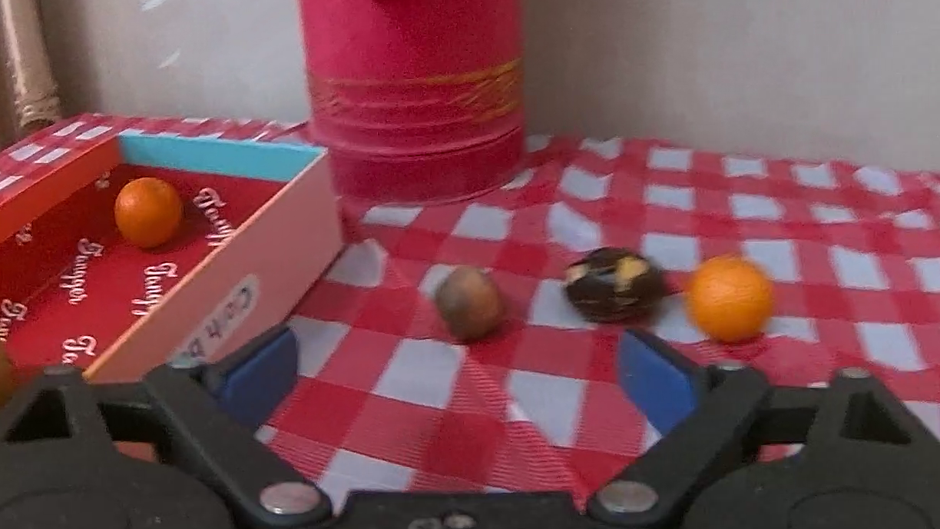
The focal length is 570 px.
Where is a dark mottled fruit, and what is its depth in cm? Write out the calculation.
Position in the image: (610, 286)
Edges: (565, 284), (668, 284)
Span in pixels = 668 − 565 = 103 px
True span ≈ 4.4 cm
Distance = focal length × true span ÷ span in pixels = 570 × 4.4 ÷ 103 = 24.3 cm
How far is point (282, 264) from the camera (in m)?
0.243
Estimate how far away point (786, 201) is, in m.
0.320
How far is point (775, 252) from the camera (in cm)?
27.4
